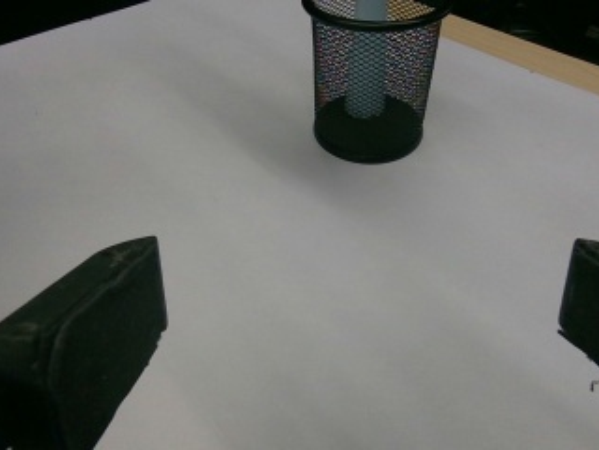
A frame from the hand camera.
i need the depth for the point at (212, 306)
[centimetres] 21.7
Depth of the point at (165, 394) from the viewer (centimetres)? 18.8
Give me the depth of the point at (227, 284). [centimetres] 22.6
Determine whether the point at (377, 188) is positioned farther from the camera than the point at (161, 347). Yep.
distance camera the point at (545, 325)
[centimetres] 19.5
What's the z-distance of the point at (206, 428) from the camera (centimetres)? 17.8
Find the distance between the point at (377, 188) and the point at (161, 347). [centimetres] 15.9
